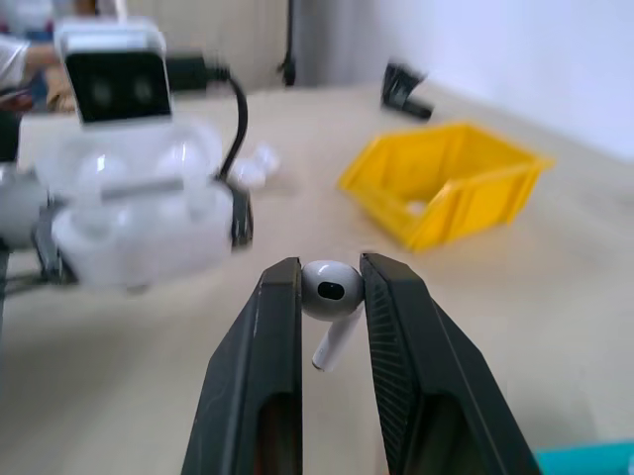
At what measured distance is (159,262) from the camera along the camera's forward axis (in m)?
0.129

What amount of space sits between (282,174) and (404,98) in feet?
1.208

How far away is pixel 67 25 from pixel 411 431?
0.208 meters

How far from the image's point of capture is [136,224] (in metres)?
0.122

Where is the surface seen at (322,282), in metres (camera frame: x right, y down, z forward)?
(0.003, 0.012, 0.097)

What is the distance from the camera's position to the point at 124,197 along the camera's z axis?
0.125 meters

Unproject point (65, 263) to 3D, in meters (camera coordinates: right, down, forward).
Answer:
(-0.085, 0.010, 0.134)

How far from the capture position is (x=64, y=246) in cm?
12.4

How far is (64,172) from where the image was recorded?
0.413ft

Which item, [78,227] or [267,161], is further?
[267,161]

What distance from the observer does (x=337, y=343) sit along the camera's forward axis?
0.115 meters

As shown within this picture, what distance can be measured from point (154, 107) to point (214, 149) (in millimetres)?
78

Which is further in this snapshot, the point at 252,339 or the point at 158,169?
the point at 158,169

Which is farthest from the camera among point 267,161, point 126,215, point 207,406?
point 267,161

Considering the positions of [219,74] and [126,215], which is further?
[219,74]

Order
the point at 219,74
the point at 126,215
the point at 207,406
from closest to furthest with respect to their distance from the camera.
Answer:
the point at 207,406 < the point at 126,215 < the point at 219,74

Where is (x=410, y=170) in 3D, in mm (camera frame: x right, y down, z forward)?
(118, -78, 463)

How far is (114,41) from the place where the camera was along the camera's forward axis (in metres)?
0.169

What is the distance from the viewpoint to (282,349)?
6.3cm

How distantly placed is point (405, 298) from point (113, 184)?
0.102 m

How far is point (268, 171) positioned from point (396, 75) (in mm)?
387

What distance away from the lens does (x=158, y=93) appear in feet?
0.607

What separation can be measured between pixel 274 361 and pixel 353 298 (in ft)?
0.128
